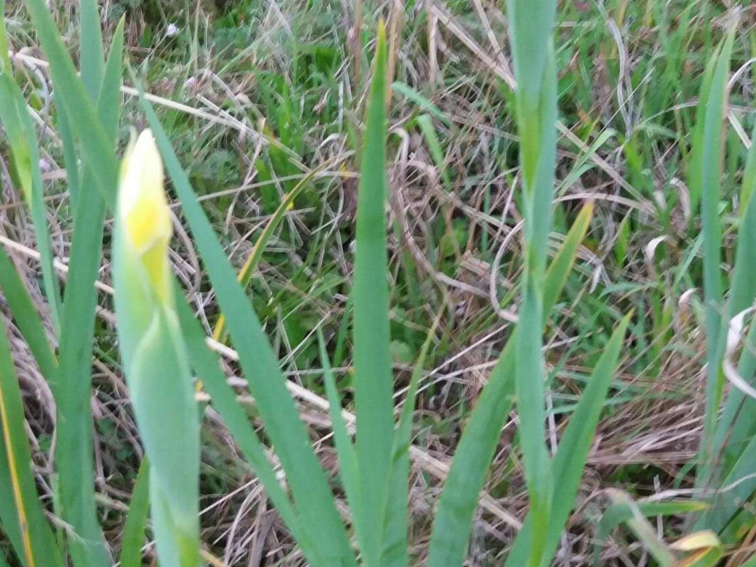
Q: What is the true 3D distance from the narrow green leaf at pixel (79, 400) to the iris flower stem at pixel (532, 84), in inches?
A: About 13.8in, straight-line.
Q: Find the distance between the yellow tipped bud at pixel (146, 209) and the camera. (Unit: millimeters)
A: That's 398mm.
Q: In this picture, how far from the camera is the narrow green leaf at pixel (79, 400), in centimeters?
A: Approximately 67.4cm.
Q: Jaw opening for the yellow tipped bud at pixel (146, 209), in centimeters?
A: About 1.7cm, judging by the image.
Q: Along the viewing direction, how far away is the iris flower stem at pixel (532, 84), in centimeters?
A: 46.5cm.
